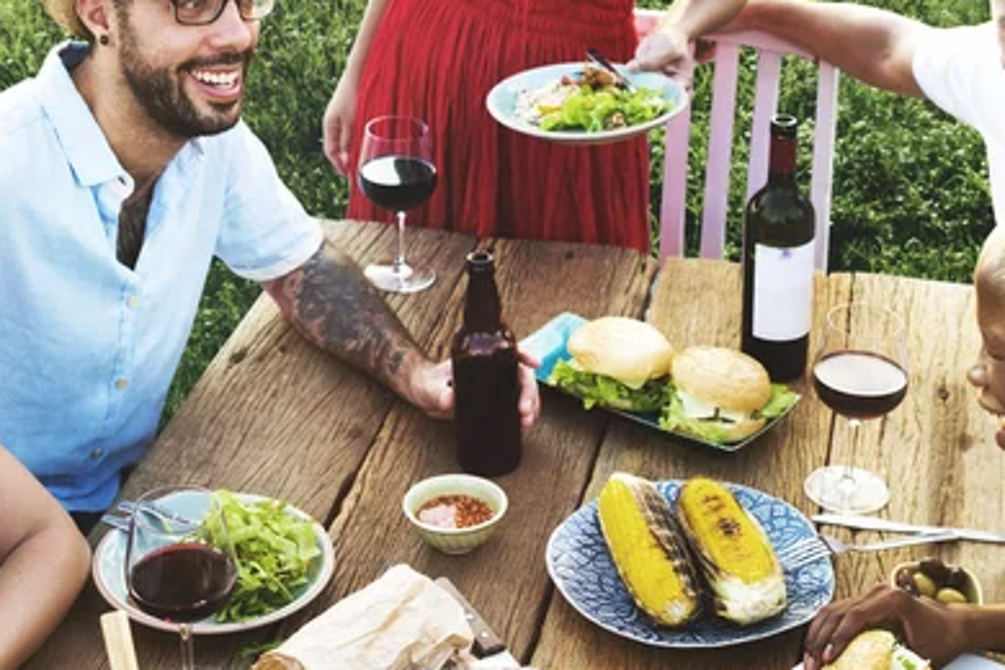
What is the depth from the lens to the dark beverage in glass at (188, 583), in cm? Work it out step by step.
Opposite edges: (127, 581), (236, 581)
True size across the line of sight ~ 13.5 cm
Size in pixels = 236 - 127 = 109 px
Focal length ~ 1770 px
Distance = focal length * true size / size in pixels = 1770 * 13.5 / 109 = 219.2 cm
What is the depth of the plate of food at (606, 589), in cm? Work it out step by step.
Opposite edges: (551, 582), (832, 555)
True size across the line of sight ~ 38.7 cm
Size in pixels = sqrt((832 - 551)**2 + (582 - 555)**2) = 282 px
Distance = focal length * true size / size in pixels = 1770 * 38.7 / 282 = 242.9 cm
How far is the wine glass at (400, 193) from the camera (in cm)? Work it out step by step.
Opposite edges: (397, 116), (397, 295)
True size across the line of sight ~ 33.8 cm
Size in pixels = 295 - 116 = 179 px
Distance = focal length * true size / size in pixels = 1770 * 33.8 / 179 = 334.2 cm
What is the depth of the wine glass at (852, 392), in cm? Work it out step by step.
Opposite edges: (864, 303), (851, 515)
True size across the line of sight ~ 32.2 cm
Size in pixels = sqrt((864 - 851)**2 + (515 - 303)**2) = 212 px
Distance = focal length * true size / size in pixels = 1770 * 32.2 / 212 = 268.8 cm
